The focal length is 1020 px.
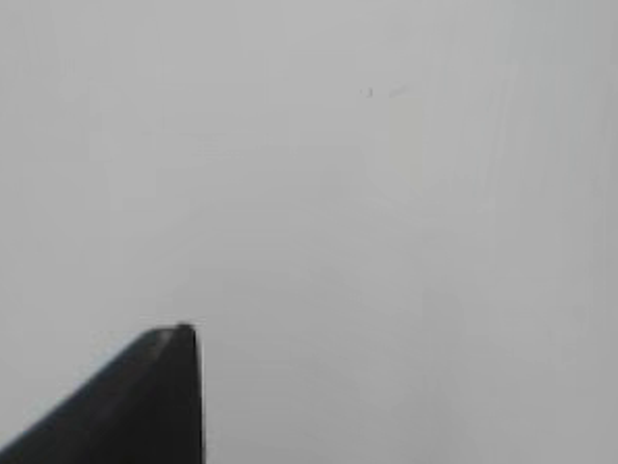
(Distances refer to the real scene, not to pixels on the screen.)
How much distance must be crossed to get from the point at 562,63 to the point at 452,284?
128 mm

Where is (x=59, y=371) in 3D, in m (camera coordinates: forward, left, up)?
(0.373, 0.085, -0.047)

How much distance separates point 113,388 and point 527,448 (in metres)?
0.261

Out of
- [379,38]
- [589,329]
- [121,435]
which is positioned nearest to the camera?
[121,435]

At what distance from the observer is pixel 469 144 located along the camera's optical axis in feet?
1.378

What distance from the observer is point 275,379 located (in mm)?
364

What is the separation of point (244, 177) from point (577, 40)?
0.165m

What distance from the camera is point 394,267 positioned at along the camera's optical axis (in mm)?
387

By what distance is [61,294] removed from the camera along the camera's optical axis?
0.392 m

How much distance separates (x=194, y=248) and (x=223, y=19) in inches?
5.06

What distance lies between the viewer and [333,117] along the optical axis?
43.4 centimetres

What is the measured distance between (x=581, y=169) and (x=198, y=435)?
31.4 cm

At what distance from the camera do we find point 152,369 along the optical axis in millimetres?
108

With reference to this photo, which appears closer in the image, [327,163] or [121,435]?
[121,435]

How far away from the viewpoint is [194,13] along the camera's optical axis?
479 millimetres

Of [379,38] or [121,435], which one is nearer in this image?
[121,435]

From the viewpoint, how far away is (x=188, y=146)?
0.429 metres

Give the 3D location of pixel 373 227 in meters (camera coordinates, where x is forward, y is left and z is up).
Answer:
(0.399, -0.025, 0.002)

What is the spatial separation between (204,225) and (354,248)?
5.9 cm

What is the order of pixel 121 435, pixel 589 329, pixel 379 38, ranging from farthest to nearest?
pixel 379 38
pixel 589 329
pixel 121 435

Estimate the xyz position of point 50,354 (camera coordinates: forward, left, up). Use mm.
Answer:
(377, 89, -42)

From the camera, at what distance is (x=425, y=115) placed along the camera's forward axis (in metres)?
0.432
